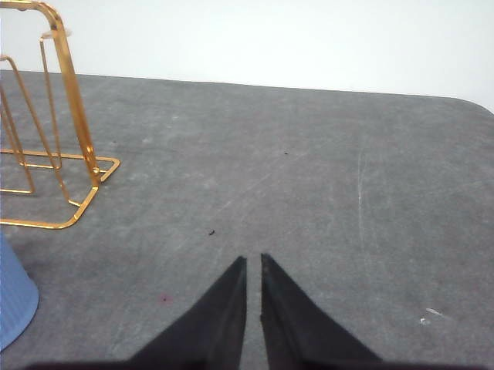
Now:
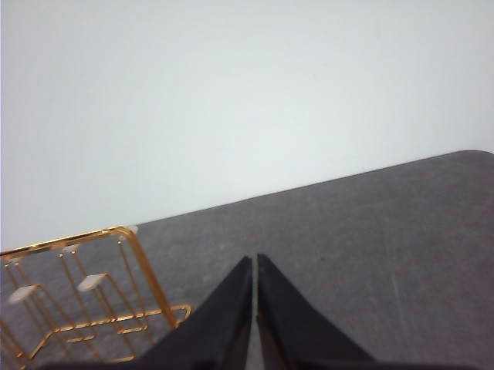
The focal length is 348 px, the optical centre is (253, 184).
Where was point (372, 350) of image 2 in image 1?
[320, 245]
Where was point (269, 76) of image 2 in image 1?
out of view
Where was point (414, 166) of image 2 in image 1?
[404, 99]
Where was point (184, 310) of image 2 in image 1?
[111, 162]
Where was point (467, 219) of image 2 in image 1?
[449, 155]
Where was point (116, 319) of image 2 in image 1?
[22, 152]
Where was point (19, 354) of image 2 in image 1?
out of view
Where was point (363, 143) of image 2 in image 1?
[362, 57]
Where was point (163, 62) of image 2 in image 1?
out of view
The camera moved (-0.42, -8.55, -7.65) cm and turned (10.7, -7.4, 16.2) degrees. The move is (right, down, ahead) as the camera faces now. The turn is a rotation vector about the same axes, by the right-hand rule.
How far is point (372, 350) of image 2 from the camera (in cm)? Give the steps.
Match in image 1: (320, 245)
Lens distortion: small
Corrected for the turn = (320, 245) rotated by (-10.7, 7.4, -16.2) degrees = (398, 288)
Disparity in y = 288 − 350 = -62 px
Pixels from centre = 288 − 184 = 104 px
Depth = (focal length × move down − pixels from centre × move ahead) ÷ disparity = (348 × (-8.55) − 104 × (-7.65)) ÷ (-62) = (-2975.4 − (-795.6)) ÷ (-62) = -2179.8 ÷ (-62) = 35.2 cm
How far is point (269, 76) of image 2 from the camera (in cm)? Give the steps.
Match in image 1: out of view, so can't triangulate
Estimated depth ≈ 68.0 cm
